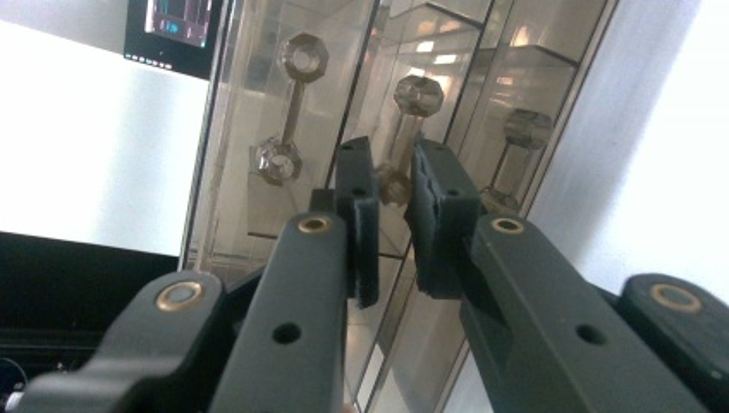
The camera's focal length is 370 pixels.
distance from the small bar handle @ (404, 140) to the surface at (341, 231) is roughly 3.4 centimeters
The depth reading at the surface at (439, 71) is 10.1 centimeters.
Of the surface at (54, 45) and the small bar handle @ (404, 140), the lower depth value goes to the small bar handle @ (404, 140).
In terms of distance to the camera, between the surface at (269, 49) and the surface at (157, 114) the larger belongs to the surface at (157, 114).
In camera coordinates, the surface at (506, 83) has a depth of 10.7 centimeters.
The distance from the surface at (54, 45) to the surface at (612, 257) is 137.4 centimeters.
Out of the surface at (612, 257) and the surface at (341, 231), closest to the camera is the surface at (341, 231).
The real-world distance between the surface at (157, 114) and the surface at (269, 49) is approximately 124.8 centimeters.
